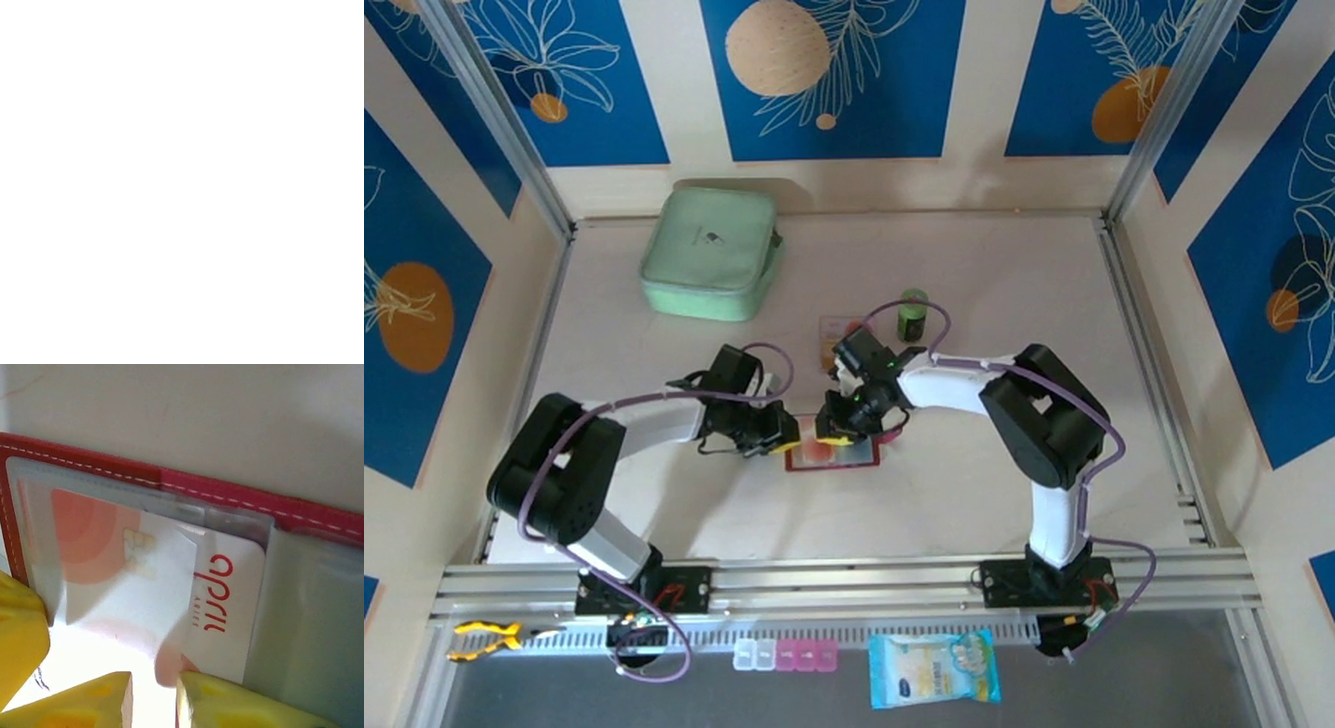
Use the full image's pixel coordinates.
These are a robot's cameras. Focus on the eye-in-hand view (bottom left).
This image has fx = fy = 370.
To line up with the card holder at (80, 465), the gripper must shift left.
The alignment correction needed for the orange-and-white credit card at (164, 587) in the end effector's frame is 0.1 cm right and 2.8 cm up.
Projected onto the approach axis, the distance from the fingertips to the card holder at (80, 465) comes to 1.8 cm.
